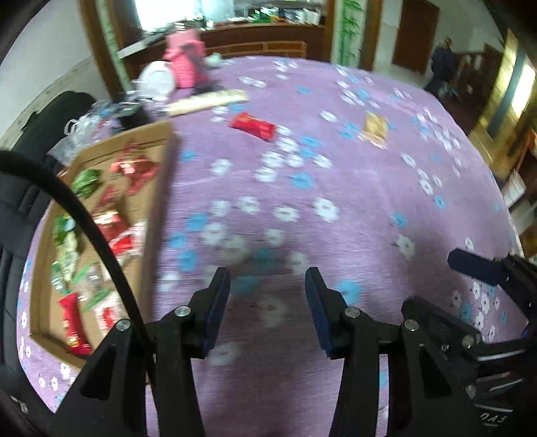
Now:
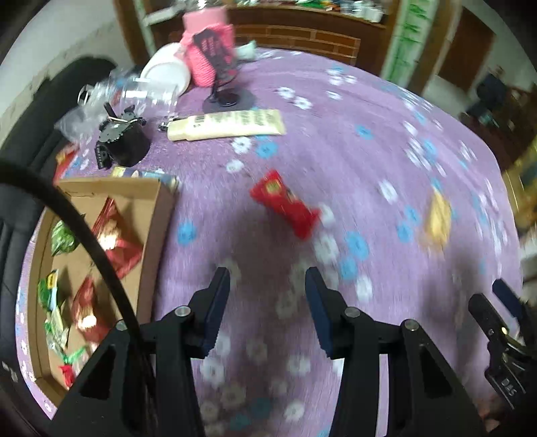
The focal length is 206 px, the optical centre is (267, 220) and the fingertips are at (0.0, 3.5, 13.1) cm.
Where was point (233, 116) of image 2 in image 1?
[212, 94]
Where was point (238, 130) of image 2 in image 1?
[217, 101]
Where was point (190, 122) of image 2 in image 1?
[182, 101]
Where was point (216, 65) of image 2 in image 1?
[196, 68]
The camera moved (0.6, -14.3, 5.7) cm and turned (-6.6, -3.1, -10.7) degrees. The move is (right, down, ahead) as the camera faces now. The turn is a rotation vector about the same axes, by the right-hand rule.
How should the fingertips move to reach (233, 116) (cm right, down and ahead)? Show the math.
Match in image 1: (212, 94)
Lens distortion: too large to triangulate
Estimated depth ≈ 22.6 cm
Right of the camera ≈ -4.1 cm
Down from the camera ≈ -12.7 cm
From the fingertips = (right, down, depth) - fingertips = (-4.1, -12.7, 22.6) - (0.0, 3.5, 13.1) = (-4.1, -16.2, 9.5) cm
Would the fingertips close on that exact spot? no
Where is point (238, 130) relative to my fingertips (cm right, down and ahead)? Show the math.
Match in image 1: (217, 101)
Lens distortion: too large to triangulate
Estimated depth ≈ 22.4 cm
Right of the camera ≈ -3.4 cm
Down from the camera ≈ -10.6 cm
From the fingertips = (right, down, depth) - fingertips = (-3.4, -10.6, 22.4) - (0.0, 3.5, 13.1) = (-3.4, -14.1, 9.3) cm
Would the fingertips close on that exact spot? no
